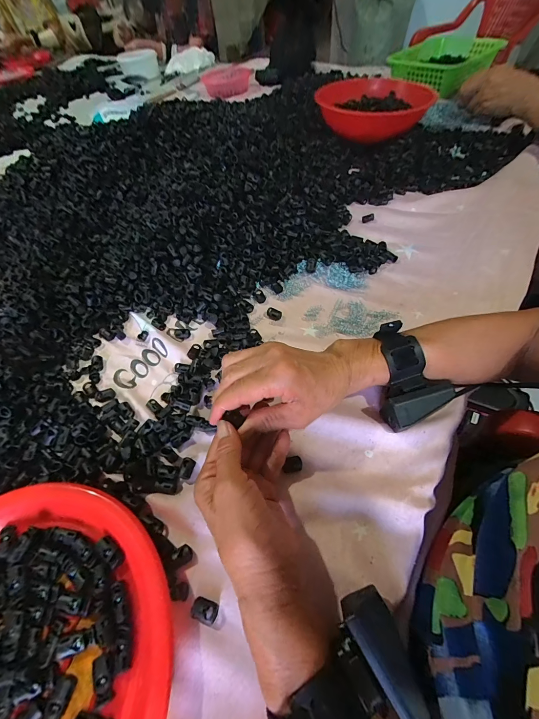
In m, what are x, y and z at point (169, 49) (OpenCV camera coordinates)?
(-0.412, -1.271, 1.230)

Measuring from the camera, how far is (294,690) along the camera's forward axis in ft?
0.564

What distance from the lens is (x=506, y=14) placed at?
1.083 metres

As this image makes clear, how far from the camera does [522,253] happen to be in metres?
0.411

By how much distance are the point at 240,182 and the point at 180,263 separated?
0.511 feet

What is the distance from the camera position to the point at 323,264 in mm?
451

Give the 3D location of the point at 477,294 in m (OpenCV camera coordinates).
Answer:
(0.276, -0.086, 0.398)

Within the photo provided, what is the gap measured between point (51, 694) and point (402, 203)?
28.14 inches

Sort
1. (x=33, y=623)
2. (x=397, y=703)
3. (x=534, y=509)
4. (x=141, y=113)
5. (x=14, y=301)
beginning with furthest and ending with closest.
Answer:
(x=141, y=113), (x=14, y=301), (x=33, y=623), (x=534, y=509), (x=397, y=703)

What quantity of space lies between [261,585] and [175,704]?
0.118 m

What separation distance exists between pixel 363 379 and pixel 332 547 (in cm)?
15.0

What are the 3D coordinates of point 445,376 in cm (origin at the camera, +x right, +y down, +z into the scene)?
(17.9, 1.8, 30.5)

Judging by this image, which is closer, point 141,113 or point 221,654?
point 221,654

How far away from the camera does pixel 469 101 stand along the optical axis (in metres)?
0.614

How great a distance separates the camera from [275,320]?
410 mm

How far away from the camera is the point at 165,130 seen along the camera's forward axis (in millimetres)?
607

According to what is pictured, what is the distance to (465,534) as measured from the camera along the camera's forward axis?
0.817 feet

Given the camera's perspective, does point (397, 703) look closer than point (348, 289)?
Yes

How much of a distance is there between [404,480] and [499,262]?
0.341 metres

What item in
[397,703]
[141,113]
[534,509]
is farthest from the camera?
[141,113]

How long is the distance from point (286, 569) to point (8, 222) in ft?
2.223

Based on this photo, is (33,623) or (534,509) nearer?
(534,509)

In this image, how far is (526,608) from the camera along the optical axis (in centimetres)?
19.1
